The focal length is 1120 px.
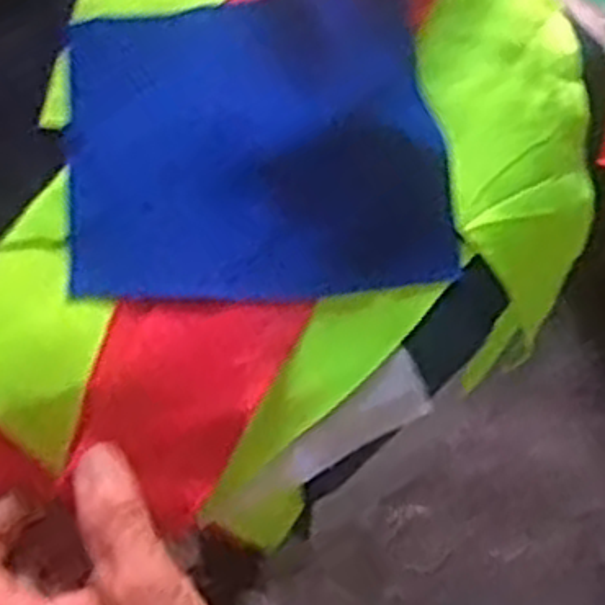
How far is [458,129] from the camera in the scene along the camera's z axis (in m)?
0.44

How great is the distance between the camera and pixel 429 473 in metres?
0.85

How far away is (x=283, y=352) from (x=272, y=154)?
0.08 m

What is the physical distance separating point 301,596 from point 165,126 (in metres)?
0.46

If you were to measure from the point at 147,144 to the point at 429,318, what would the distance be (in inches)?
5.15

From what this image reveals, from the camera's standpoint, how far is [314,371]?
17.23 inches

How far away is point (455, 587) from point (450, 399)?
0.14 meters

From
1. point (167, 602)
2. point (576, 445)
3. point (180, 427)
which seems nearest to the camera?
point (167, 602)

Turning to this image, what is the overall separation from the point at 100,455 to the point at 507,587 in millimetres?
502

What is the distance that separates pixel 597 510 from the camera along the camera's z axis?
845 mm

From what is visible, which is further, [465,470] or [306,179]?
[465,470]

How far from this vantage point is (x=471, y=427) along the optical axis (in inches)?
33.53

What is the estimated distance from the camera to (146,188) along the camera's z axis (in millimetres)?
450

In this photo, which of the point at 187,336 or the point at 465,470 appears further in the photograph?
the point at 465,470

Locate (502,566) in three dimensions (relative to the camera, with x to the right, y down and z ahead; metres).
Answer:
(0.150, 0.196, 0.849)

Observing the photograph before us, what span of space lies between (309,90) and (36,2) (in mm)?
119

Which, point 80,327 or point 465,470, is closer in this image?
point 80,327

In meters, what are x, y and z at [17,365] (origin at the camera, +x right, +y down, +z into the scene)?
(-0.106, 0.023, 0.439)

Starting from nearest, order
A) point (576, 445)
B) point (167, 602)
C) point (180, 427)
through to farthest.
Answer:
point (167, 602) → point (180, 427) → point (576, 445)

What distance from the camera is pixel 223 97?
1.467 ft

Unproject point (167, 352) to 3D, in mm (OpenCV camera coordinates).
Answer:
(-51, 18, 444)

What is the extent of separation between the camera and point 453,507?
33.42 inches

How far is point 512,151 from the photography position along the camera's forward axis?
1.446 ft
